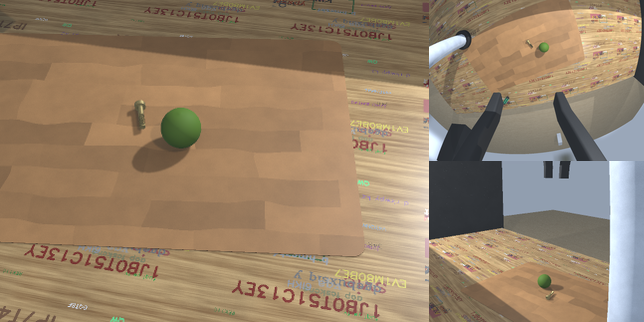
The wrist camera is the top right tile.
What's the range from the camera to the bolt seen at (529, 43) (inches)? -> The bolt seen at (529, 43) sits about 13.9 inches away.
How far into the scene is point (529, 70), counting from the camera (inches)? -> Close to 16.9 inches.
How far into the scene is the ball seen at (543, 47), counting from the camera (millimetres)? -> I'd estimate 336 millimetres.
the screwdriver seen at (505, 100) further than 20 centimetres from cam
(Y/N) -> Y.
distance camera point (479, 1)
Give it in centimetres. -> Close to 24.0 centimetres.
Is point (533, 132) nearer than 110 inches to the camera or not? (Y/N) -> Y.
